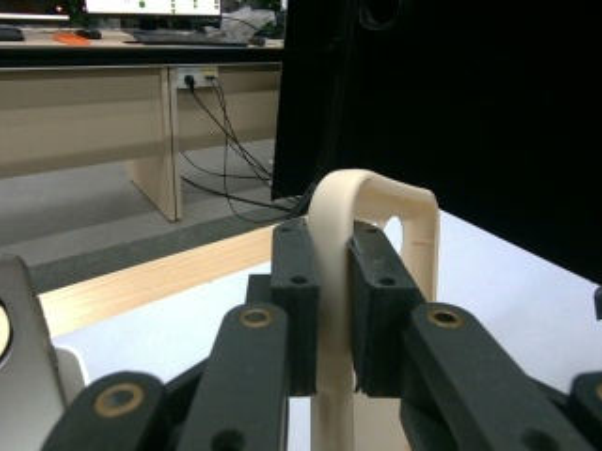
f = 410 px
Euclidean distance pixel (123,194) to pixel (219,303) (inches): 73.5
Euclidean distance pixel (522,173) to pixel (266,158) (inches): 50.6
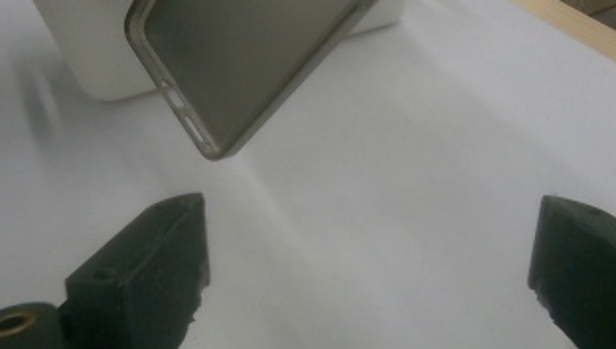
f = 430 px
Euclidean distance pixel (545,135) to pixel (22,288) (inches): 12.7
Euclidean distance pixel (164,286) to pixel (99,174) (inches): 8.2
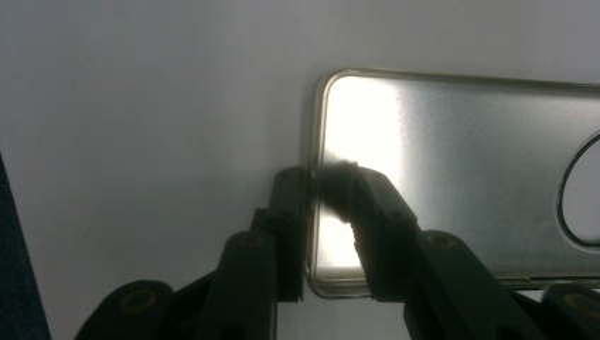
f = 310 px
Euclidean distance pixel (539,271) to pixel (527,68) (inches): 3.5
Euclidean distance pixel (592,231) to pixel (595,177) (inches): 1.0
